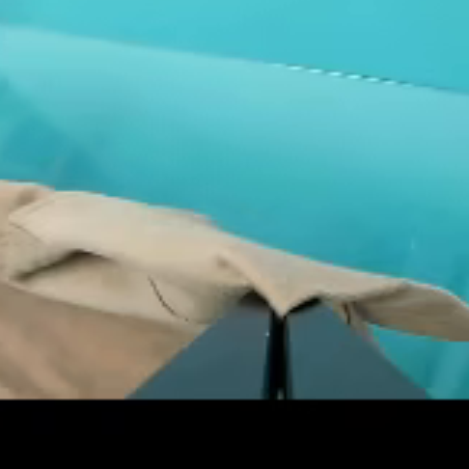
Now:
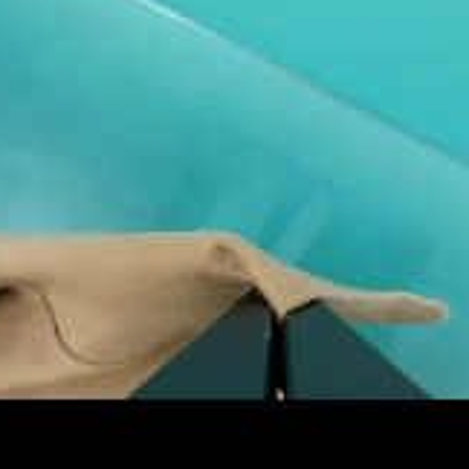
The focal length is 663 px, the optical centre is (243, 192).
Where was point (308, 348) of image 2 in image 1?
on the gripper
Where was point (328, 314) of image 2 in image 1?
on the gripper
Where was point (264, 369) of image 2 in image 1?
on the gripper
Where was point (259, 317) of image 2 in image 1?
on the gripper
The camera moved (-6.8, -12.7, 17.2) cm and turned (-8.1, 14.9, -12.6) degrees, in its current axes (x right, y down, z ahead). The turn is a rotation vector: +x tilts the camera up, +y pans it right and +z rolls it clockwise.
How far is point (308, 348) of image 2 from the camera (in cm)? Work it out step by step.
In image 1: it moves with the camera, so can't triangulate
Depth by eye ≈ 12.9 cm
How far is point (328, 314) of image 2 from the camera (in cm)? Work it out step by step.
In image 1: it moves with the camera, so can't triangulate
Depth by eye ≈ 14.3 cm
